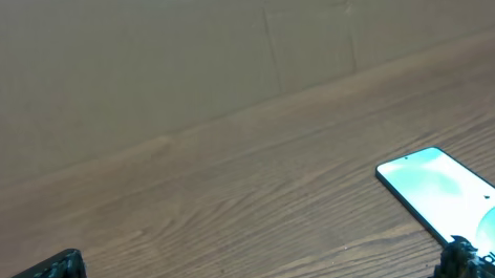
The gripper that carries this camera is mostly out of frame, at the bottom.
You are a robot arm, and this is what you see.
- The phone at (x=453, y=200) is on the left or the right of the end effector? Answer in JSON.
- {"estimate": "right"}
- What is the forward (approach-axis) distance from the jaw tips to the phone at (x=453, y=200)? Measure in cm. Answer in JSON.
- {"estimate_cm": 18.2}
